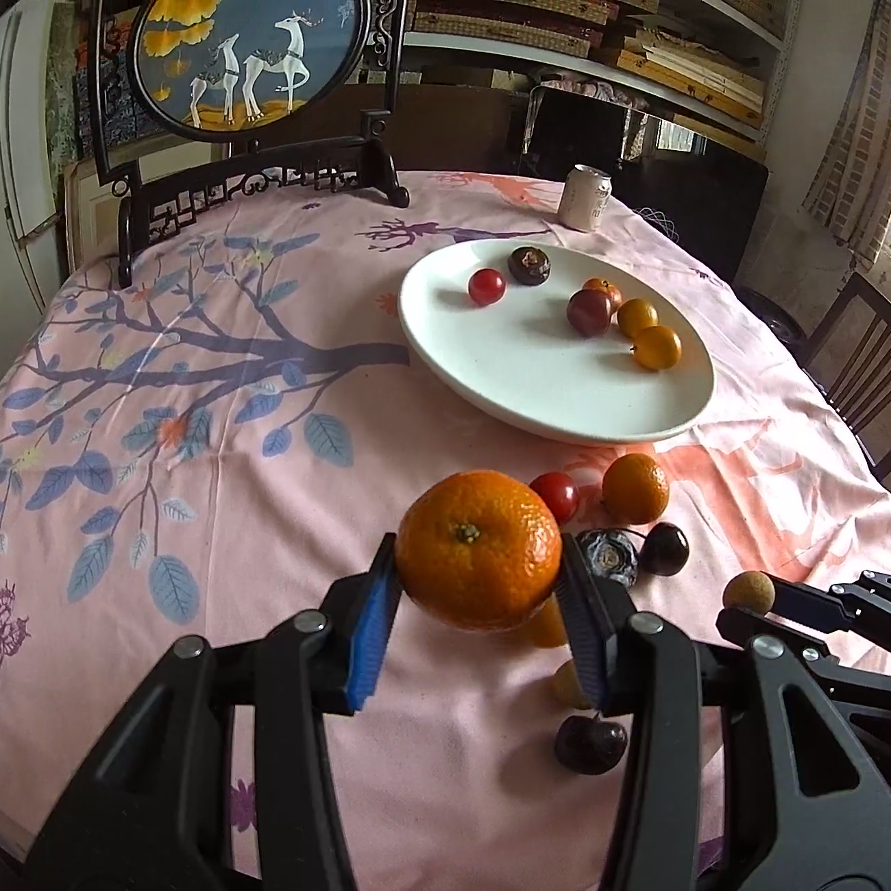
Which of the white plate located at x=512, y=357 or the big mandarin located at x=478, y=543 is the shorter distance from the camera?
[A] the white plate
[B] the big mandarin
[B] the big mandarin
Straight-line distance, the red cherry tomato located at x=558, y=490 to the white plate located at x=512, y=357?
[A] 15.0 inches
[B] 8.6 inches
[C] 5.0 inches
[C] 5.0 inches
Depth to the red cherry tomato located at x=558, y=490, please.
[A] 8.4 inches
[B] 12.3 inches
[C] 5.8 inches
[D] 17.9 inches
[A] 8.4 inches
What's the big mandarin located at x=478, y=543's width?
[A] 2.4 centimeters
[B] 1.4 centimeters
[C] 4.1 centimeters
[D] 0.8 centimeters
[C] 4.1 centimeters
